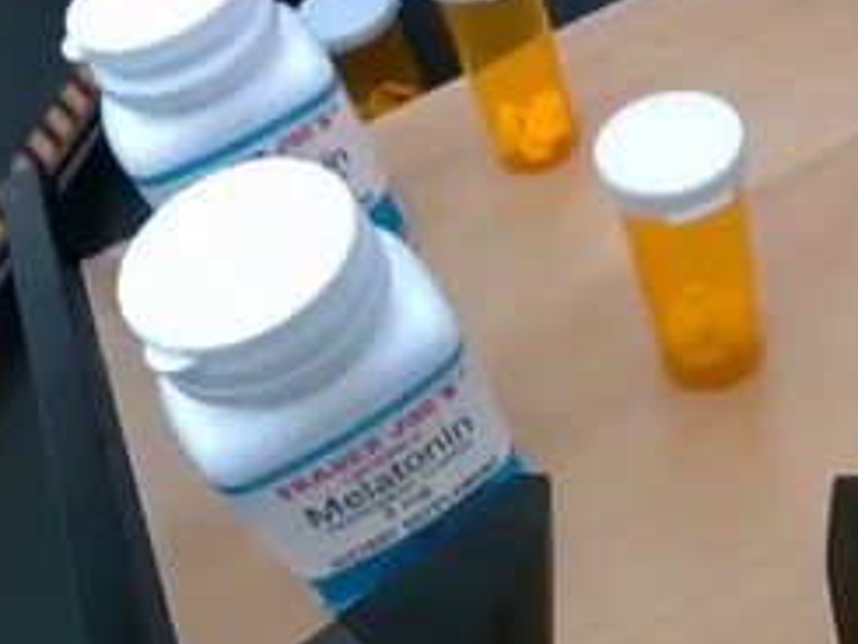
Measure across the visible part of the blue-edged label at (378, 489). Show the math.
True span ≈ 4.5 cm
Endpoints: (277, 548), (502, 419)
Span in pixels = √((502 − 277)² + (548 − 419)²) = 259 px
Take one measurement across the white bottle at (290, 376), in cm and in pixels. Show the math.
True span ≈ 4.8 cm
Endpoints: (190, 457), (425, 269)
Span in pixels = √((425 − 190)² + (457 − 269)²) = 301 px
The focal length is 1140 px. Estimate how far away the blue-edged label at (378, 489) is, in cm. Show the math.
Distance from the camera = focal length × true span ÷ span in pixels = 1140 × 4.5 ÷ 259 = 19.8 cm
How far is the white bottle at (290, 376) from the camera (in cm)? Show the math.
Distance from the camera = focal length × true span ÷ span in pixels = 1140 × 4.8 ÷ 301 = 18.2 cm
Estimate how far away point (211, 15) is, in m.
0.22
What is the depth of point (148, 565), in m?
0.24
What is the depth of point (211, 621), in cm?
23.0
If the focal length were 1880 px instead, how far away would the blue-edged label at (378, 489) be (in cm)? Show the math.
Distance from the camera = focal length × true span ÷ span in pixels = 1880 × 4.5 ÷ 259 = 32.7 cm
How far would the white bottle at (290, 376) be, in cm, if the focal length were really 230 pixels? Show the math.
Distance from the camera = focal length × true span ÷ span in pixels = 230 × 4.8 ÷ 301 = 3.7 cm
